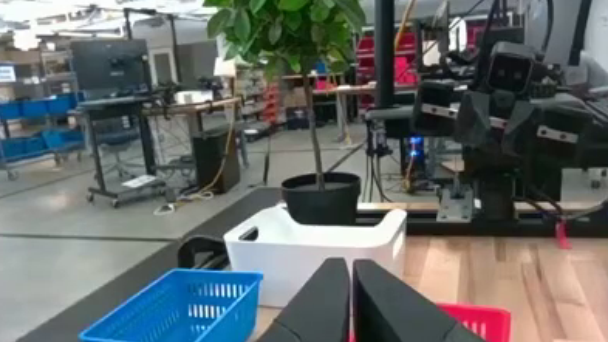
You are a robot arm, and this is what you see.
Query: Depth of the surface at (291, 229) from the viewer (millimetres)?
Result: Approx. 725 millimetres
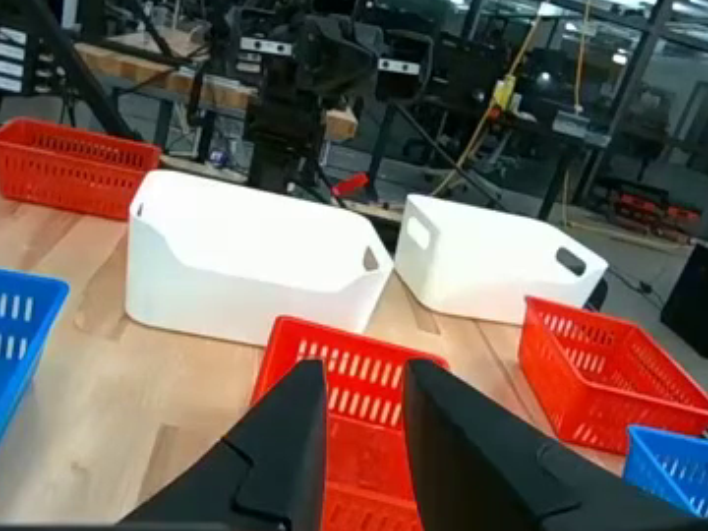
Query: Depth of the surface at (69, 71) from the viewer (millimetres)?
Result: Approx. 668 millimetres
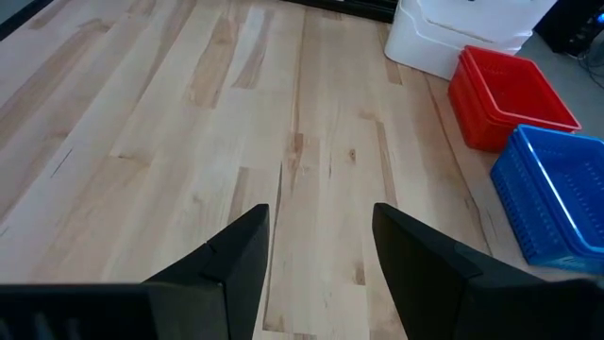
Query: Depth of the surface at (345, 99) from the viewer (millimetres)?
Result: Approx. 428 millimetres
